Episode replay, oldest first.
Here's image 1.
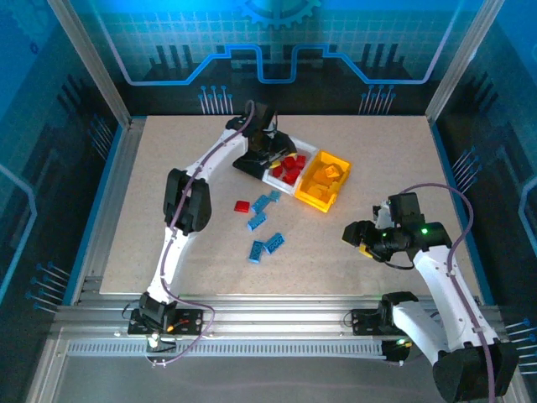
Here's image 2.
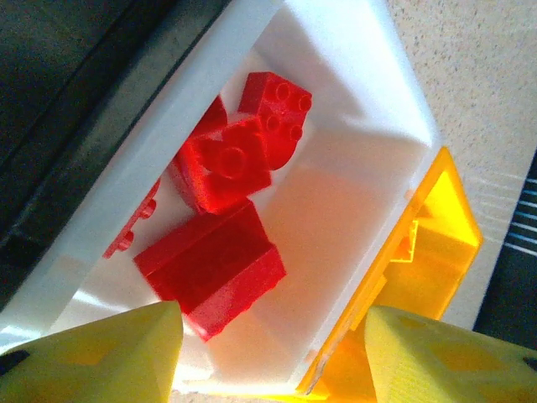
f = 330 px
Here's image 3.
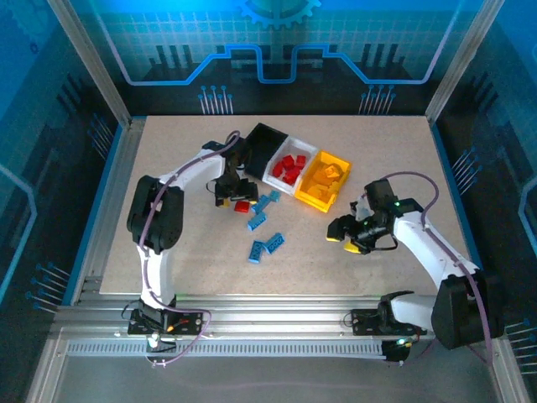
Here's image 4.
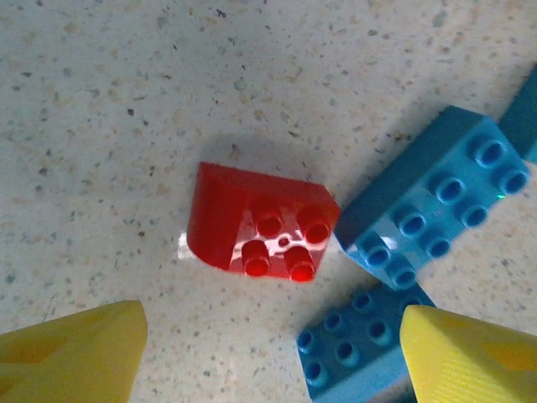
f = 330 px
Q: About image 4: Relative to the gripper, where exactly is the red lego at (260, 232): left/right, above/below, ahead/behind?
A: left 0 cm, up 2 cm, forward 2 cm
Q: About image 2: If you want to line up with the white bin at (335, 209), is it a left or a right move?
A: right
